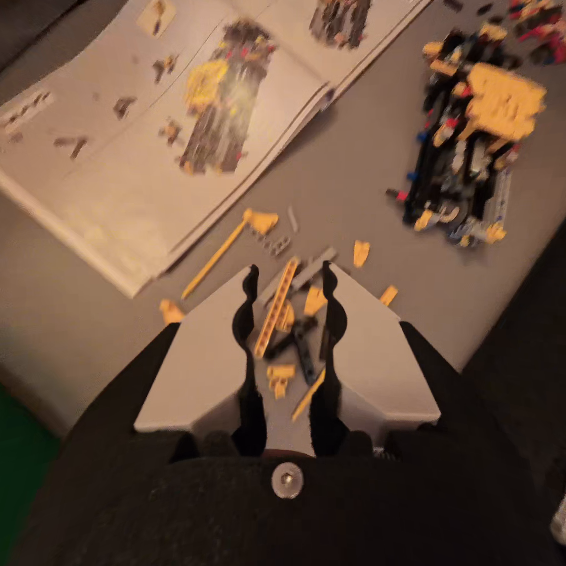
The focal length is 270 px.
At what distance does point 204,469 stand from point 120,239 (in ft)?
0.755

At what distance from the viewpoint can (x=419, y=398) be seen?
0.066 meters

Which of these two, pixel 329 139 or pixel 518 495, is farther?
pixel 329 139

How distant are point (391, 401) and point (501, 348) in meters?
0.243

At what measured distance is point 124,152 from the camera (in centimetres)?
24.8

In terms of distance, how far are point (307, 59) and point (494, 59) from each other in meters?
0.200

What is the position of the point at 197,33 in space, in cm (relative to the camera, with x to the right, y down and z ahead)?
(-7.5, -21.9, 25.1)

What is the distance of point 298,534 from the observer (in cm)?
4.2

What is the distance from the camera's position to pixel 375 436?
6.3cm

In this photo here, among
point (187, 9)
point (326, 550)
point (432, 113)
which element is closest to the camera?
point (326, 550)

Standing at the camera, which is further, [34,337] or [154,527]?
[34,337]

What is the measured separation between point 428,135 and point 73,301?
35.9 cm

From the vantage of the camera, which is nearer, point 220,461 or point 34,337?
point 220,461

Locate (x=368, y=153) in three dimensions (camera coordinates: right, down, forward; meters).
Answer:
(0.089, -0.131, 0.279)

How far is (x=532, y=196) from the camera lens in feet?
0.955

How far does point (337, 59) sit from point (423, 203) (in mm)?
182

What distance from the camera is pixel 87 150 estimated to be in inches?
9.64

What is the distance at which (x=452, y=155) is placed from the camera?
26.0cm

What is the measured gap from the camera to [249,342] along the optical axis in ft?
0.748

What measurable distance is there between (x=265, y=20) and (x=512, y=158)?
0.278 m

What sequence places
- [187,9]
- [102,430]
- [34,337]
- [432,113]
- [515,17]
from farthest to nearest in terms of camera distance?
[515,17], [432,113], [187,9], [34,337], [102,430]

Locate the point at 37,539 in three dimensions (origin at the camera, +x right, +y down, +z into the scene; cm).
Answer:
(-4.1, 4.3, 4.6)

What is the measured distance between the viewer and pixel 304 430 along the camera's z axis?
0.220 metres
